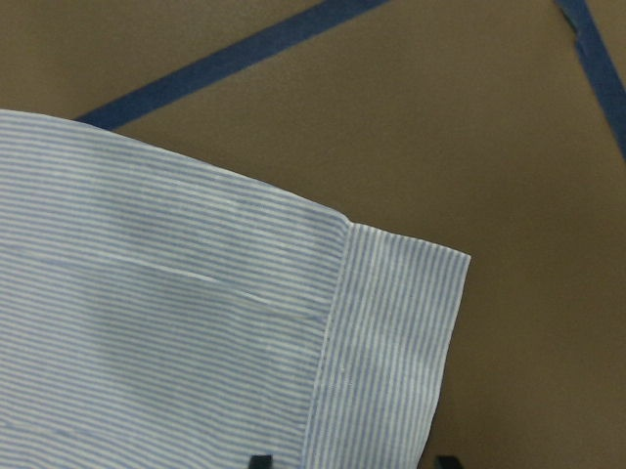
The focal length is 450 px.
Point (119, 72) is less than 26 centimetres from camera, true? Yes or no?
yes
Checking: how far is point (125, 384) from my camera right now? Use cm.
17.2 centimetres, roughly.
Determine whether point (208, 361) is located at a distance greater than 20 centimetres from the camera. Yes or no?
no
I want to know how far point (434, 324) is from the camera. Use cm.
Close to 16.2 centimetres.
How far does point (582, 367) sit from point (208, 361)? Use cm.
That's roughly 13.6 centimetres.
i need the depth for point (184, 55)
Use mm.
I'd estimate 169 millimetres.
